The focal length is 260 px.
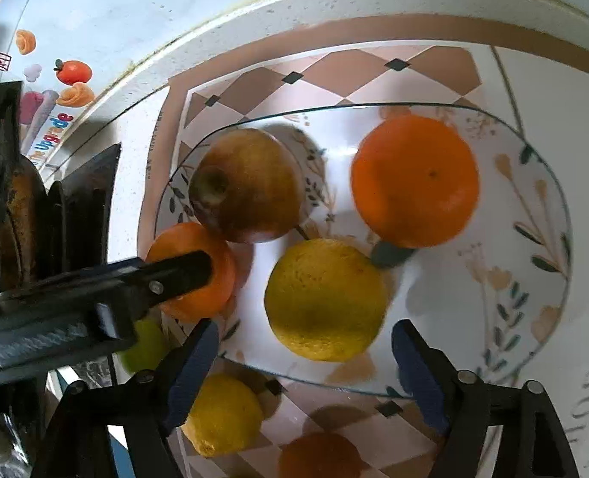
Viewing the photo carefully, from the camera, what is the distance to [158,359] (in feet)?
0.63

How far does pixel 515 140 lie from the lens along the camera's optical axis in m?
0.10

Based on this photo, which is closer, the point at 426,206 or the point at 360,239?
the point at 426,206

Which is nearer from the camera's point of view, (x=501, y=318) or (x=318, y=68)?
(x=501, y=318)

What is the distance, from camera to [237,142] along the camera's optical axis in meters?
0.12

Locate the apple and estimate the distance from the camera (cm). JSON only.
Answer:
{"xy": [246, 184], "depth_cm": 11.9}

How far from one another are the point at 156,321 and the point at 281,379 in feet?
0.46

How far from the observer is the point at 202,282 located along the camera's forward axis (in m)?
0.13

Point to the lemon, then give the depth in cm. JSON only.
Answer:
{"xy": [325, 300], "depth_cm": 11.0}

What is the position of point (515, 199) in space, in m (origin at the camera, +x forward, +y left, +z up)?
(0.107, -0.122, 0.024)

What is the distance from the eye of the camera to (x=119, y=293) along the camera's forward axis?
6.6 centimetres

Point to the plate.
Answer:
(558, 201)

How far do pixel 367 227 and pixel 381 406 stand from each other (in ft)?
0.38

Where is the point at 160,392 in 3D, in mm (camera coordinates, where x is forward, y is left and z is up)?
(64, 42, -47)

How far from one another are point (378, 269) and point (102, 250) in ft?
1.08

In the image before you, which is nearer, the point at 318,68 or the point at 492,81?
the point at 492,81

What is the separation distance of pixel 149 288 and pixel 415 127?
129 mm

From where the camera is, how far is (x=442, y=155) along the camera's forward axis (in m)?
0.09

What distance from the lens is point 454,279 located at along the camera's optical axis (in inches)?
4.88

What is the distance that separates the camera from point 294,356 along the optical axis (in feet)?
0.48
